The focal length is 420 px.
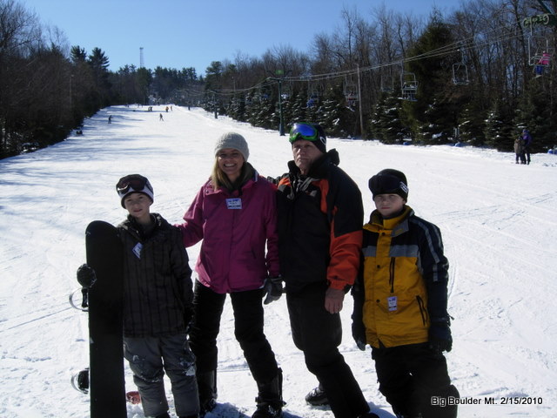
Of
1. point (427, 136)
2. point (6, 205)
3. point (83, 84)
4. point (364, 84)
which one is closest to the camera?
point (6, 205)

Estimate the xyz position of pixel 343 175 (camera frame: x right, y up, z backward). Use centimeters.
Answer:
(36, 19, -233)

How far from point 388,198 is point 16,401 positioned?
2.69 m

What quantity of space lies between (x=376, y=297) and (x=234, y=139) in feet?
4.07

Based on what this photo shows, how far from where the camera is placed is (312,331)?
90.8 inches

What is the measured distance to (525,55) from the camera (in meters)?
25.5

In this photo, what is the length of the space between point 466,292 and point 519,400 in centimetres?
210

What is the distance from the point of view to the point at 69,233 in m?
7.48

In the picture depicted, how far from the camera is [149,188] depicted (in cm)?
250

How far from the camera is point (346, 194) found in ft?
7.43

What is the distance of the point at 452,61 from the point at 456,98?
305cm

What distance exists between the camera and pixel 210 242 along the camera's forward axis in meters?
2.52

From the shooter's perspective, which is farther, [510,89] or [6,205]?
[510,89]

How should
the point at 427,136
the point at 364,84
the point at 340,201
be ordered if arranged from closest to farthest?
the point at 340,201
the point at 427,136
the point at 364,84

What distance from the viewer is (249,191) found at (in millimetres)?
2510

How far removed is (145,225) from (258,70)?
2825 inches

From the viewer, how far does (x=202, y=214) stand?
8.71 ft

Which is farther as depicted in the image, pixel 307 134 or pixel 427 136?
pixel 427 136

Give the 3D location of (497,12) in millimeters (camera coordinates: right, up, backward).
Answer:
(12744, 11426, -24375)

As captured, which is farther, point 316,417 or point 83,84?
point 83,84

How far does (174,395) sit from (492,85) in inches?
1195

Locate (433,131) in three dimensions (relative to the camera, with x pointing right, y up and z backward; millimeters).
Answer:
(9729, 4878, -26219)

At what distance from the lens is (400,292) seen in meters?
2.24
